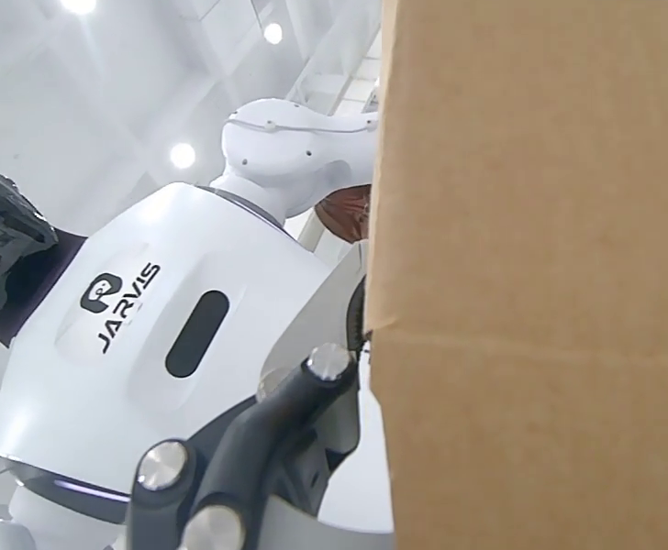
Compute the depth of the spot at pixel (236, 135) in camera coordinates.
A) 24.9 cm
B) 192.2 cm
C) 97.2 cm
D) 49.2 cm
D
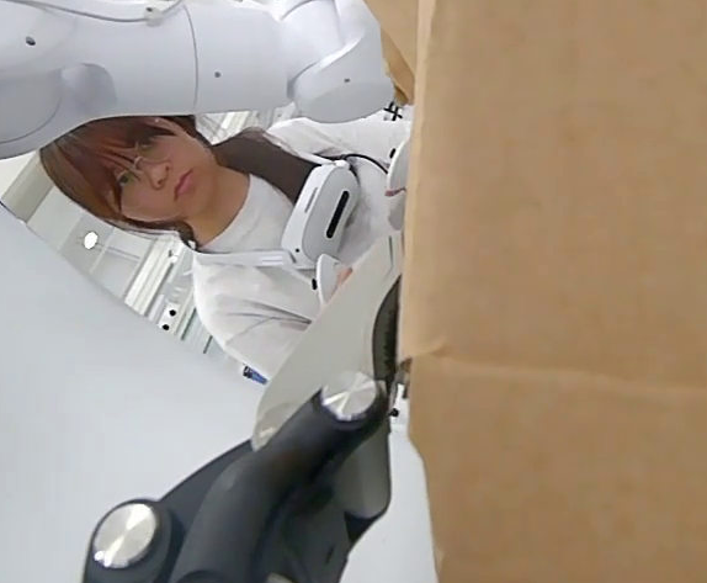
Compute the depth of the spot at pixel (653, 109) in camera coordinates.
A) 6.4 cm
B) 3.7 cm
A
